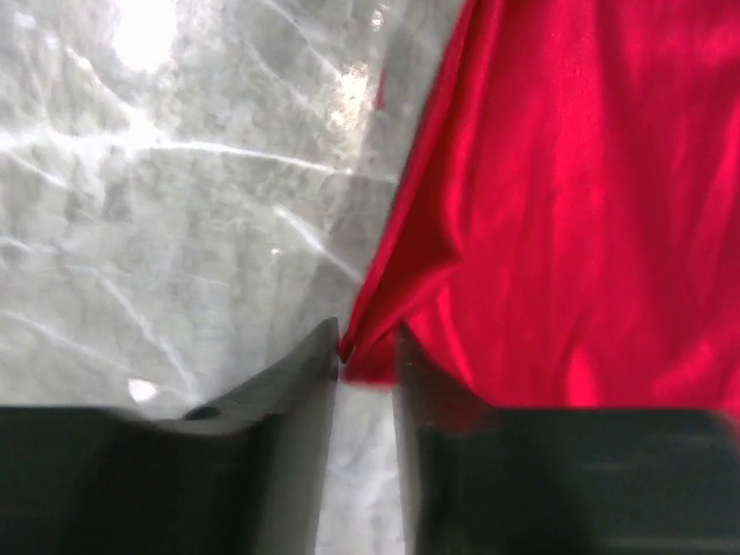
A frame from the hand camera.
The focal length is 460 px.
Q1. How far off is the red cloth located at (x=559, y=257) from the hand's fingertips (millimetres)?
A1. 95 millimetres.

